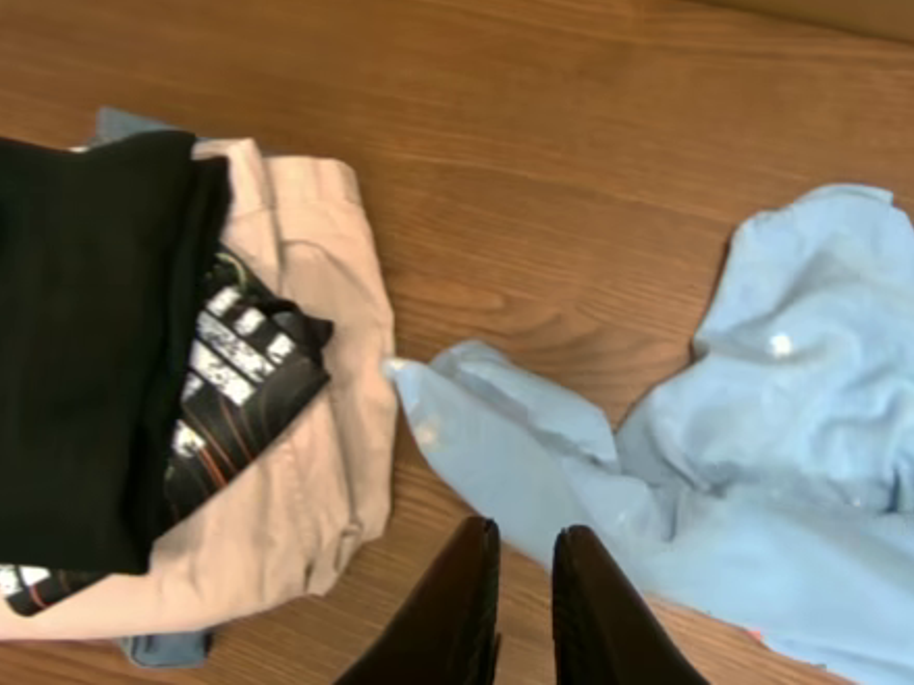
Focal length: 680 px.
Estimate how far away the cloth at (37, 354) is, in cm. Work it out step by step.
Real size: about 21.1 cm
Edge pixels: (20, 560), (55, 153)
Size in the image = sqrt((55 - 20)^2 + (560 - 153)^2) = 409 px
Depth = focal length * real size / size in the image = 680 * 21.1 / 409 = 35.1 cm
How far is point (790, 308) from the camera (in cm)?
43.0
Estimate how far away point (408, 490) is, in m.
0.430
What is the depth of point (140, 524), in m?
0.310
